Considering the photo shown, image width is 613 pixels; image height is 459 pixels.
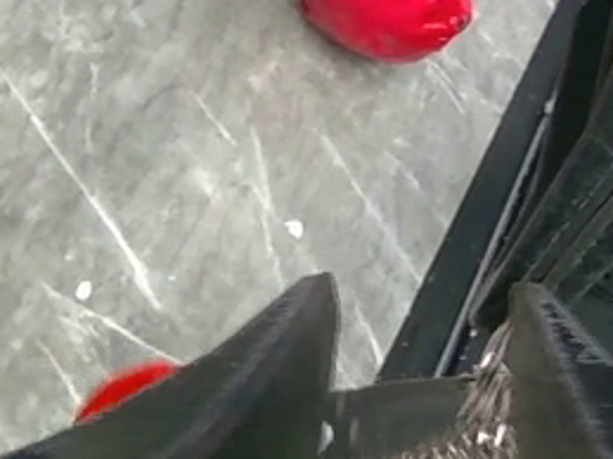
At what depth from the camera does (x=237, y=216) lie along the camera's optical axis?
449 millimetres

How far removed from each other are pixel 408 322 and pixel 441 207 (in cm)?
7.4

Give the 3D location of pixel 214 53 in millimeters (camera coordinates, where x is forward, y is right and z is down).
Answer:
(477, -45, -89)

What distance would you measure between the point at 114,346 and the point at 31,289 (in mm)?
40

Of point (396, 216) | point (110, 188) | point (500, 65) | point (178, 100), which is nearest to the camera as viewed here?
point (110, 188)

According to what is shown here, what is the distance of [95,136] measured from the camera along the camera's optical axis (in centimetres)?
43.1

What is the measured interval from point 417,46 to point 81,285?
0.195 m

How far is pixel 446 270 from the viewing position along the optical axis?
50.0cm

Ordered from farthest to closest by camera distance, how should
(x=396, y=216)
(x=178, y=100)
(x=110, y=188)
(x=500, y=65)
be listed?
(x=500, y=65) → (x=396, y=216) → (x=178, y=100) → (x=110, y=188)

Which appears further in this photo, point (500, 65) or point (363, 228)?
point (500, 65)

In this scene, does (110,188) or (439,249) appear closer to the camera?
(110,188)

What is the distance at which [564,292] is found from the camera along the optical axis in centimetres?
15.1

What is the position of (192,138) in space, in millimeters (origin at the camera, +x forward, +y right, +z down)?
(454, -53, -44)

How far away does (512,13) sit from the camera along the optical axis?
23.74 inches

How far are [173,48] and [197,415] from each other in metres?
0.393

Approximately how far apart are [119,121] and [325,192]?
0.349 ft

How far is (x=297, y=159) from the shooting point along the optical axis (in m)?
0.478

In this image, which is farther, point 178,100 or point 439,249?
point 439,249

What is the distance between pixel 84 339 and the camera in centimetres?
39.6

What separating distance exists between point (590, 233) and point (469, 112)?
411mm

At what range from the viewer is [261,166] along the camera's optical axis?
1.529 feet

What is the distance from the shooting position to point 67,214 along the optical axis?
0.412m

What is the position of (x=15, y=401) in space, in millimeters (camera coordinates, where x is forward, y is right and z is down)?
(376, -109, 65)
